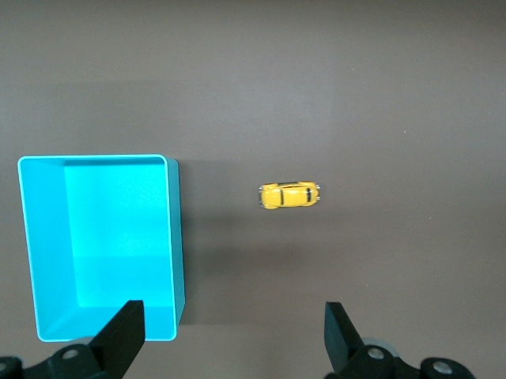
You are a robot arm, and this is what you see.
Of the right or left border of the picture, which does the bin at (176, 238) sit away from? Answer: right
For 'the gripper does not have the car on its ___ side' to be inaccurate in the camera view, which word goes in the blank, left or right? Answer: right
